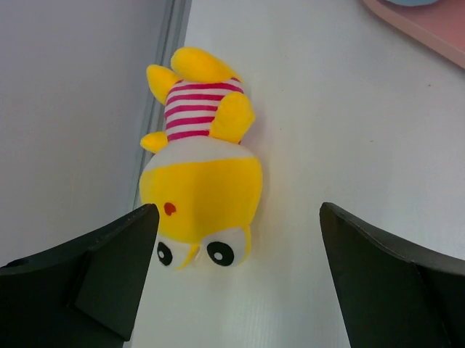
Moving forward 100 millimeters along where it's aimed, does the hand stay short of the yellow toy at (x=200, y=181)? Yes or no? No
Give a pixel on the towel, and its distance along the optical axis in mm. I'd need a view that shows the towel, and this one doesn't.
